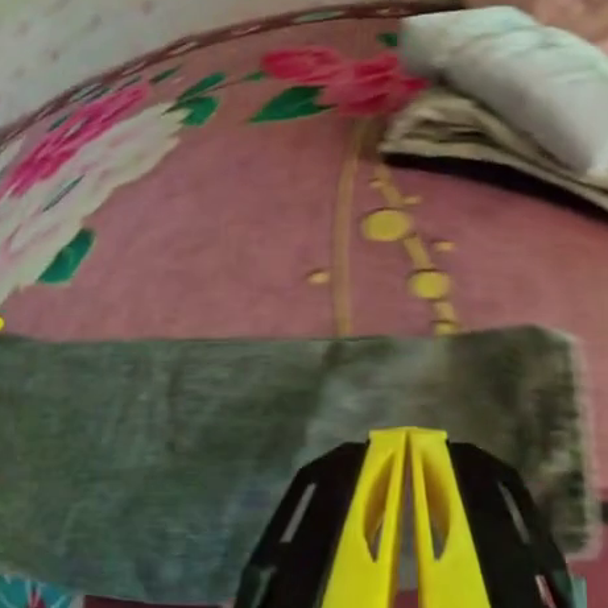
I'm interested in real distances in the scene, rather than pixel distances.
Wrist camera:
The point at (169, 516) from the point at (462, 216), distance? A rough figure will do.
roughly 55 centimeters
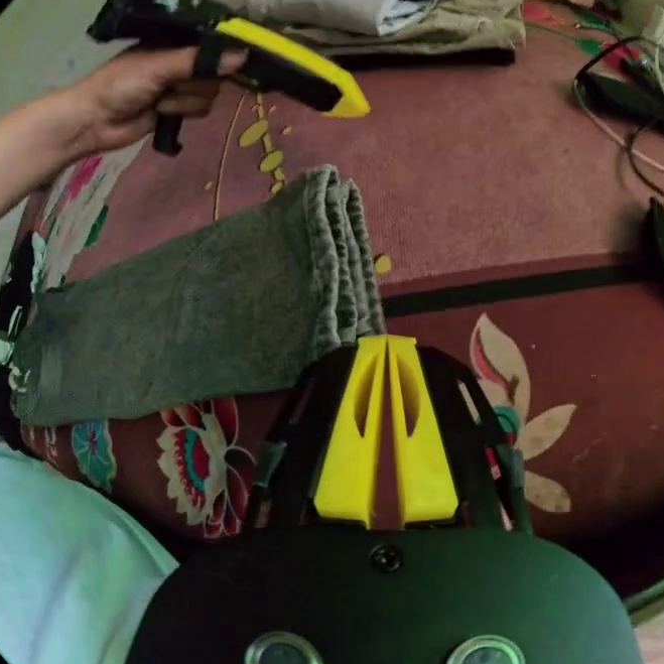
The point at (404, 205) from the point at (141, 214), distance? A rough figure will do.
roughly 57 centimeters
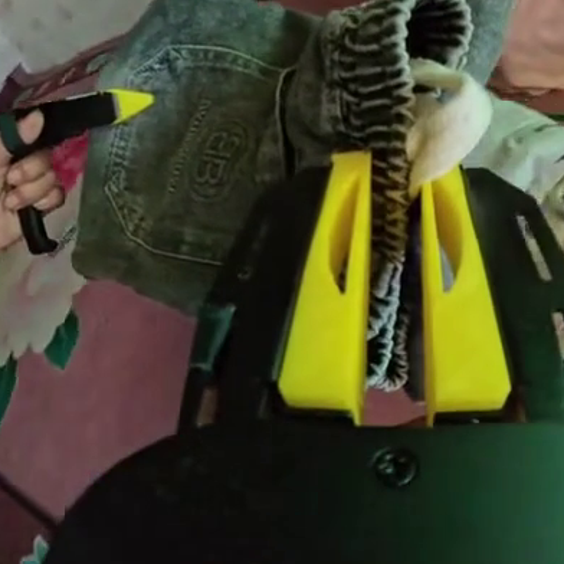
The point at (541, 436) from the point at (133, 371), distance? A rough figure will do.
roughly 71 centimeters
